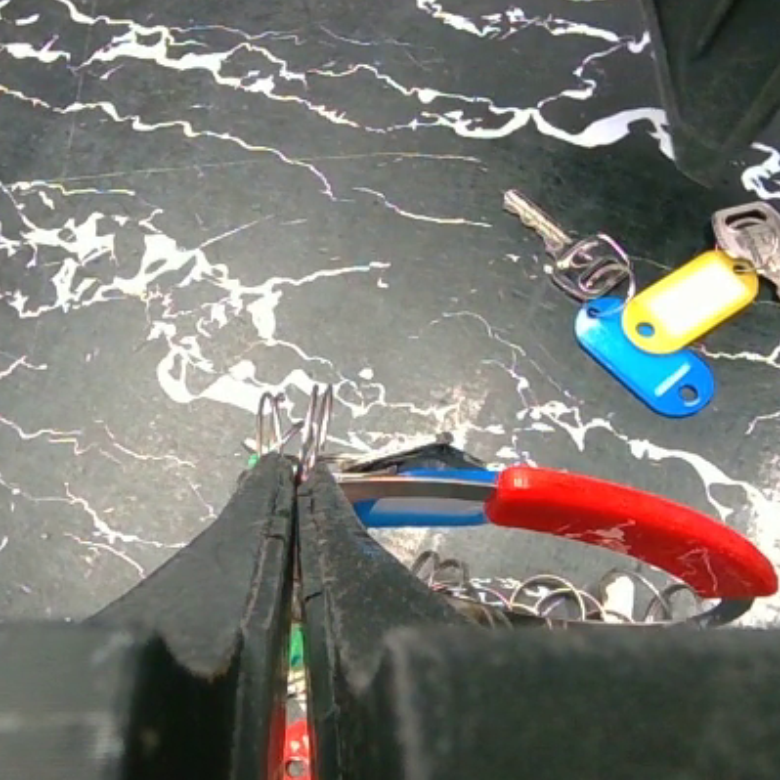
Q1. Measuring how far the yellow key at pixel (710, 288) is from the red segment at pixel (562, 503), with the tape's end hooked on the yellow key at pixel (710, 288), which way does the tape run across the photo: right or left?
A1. left

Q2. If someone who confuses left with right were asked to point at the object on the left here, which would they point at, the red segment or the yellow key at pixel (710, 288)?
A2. the yellow key

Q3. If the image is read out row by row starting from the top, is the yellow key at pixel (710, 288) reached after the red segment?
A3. no

